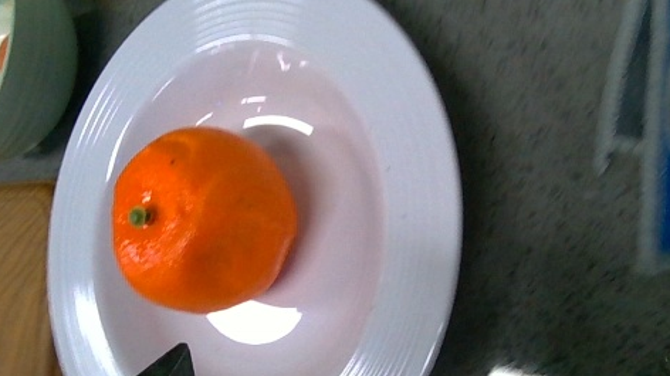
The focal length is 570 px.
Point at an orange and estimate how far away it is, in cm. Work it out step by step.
Location: (203, 214)
Opposite edges: (112, 220), (295, 220)
Apparent size = 295 - 112 = 183 px
True size ≈ 6.9 cm
Depth = focal length * true size / apparent size = 570 * 6.9 / 183 = 21.5 cm
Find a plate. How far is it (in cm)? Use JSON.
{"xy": [276, 54], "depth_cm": 24.1}
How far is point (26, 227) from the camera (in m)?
0.335
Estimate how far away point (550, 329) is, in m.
0.190
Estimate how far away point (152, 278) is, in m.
0.204
